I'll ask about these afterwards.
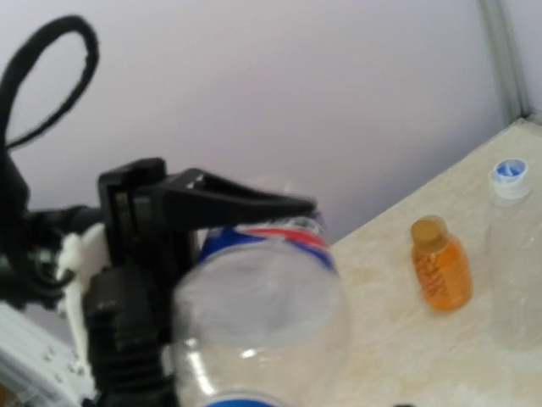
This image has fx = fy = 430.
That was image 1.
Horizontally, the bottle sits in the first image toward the right.
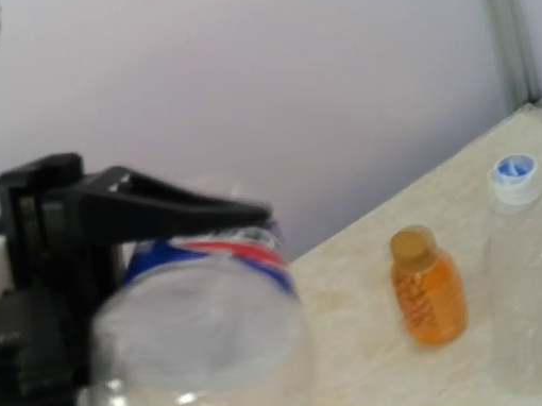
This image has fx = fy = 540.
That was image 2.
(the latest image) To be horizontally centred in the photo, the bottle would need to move left.
